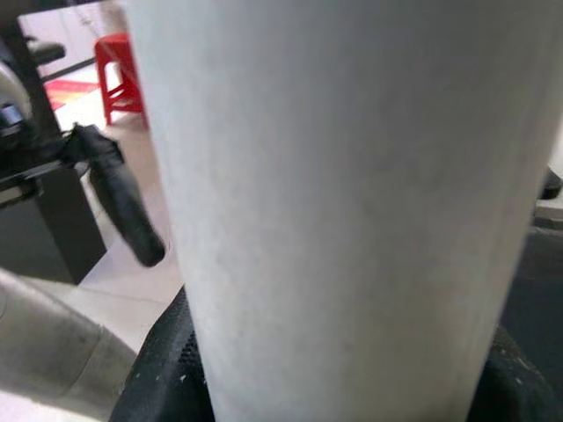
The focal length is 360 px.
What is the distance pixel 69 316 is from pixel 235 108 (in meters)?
0.369

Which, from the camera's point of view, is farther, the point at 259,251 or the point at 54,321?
the point at 54,321

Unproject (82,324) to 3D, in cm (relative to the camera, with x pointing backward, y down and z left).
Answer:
(-34.9, 11.4, 19.7)

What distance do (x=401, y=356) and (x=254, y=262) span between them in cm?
3.0

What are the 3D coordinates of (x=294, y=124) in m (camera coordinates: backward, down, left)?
(-0.048, -0.011, -0.002)

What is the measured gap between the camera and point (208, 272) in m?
0.061

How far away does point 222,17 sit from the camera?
0.151 feet

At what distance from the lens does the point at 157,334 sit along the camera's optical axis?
0.068 meters

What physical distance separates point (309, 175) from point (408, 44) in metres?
0.021

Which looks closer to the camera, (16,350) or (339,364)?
(339,364)

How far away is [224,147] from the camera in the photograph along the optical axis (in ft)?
0.169

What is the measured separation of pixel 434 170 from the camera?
0.161 ft

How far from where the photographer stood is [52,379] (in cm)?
31.7

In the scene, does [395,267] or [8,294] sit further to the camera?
[8,294]

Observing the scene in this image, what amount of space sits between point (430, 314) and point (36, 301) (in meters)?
0.358

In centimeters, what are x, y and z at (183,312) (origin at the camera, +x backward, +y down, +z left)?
(-7.0, 2.1, 2.0)

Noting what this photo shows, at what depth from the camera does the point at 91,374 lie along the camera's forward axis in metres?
0.341

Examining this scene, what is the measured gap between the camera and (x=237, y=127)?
0.050 meters

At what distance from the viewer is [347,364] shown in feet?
0.200
